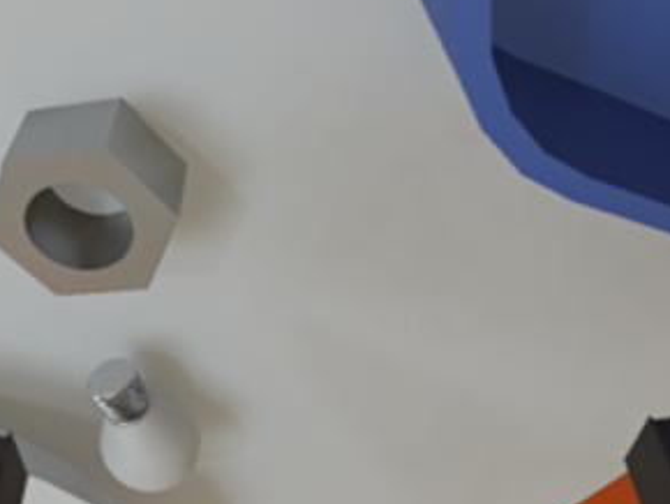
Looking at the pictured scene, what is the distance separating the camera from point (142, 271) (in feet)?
0.52

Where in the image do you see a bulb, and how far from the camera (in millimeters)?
[144, 428], 196 millimeters

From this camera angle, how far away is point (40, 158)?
13.8cm

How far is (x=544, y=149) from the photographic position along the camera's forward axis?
116mm

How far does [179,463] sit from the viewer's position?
0.20 meters

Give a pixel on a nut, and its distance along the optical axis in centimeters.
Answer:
(70, 232), 16.6 centimeters
